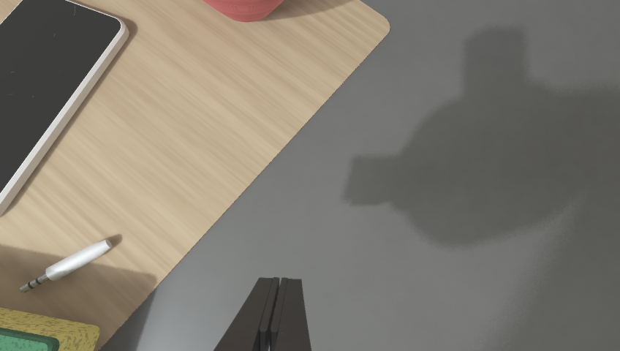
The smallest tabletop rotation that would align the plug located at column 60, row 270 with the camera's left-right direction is 33°.
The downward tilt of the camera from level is 71°.
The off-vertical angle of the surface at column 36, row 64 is 90°.
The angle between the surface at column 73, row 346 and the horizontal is 90°.
